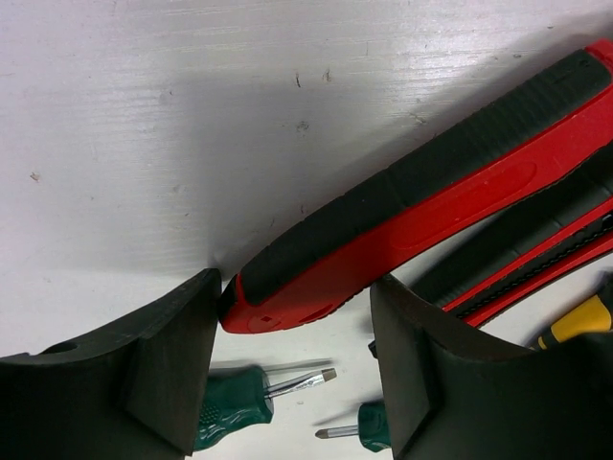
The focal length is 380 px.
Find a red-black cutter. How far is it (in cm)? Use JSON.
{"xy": [522, 143], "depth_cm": 9.7}
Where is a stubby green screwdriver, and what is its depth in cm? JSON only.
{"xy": [237, 402], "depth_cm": 18.2}
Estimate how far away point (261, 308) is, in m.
0.129
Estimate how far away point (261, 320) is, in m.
0.136
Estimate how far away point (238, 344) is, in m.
0.180
